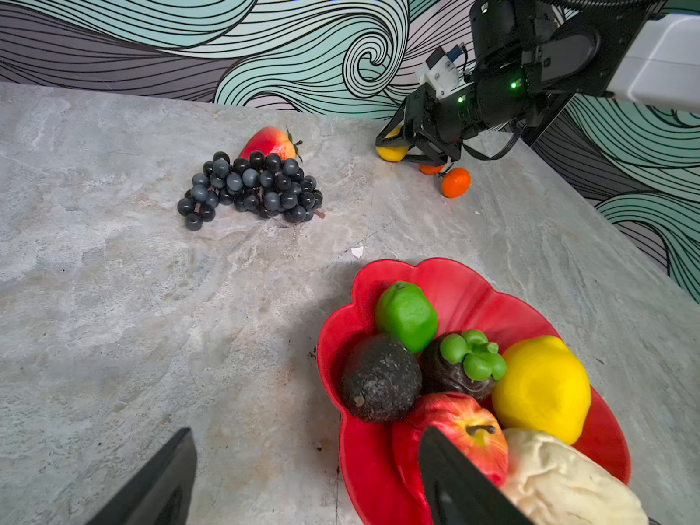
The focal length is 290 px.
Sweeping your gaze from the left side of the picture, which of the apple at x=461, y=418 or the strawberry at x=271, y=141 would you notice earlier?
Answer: The strawberry
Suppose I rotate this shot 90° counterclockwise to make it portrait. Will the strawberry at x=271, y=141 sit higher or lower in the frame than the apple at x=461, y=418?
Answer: Lower
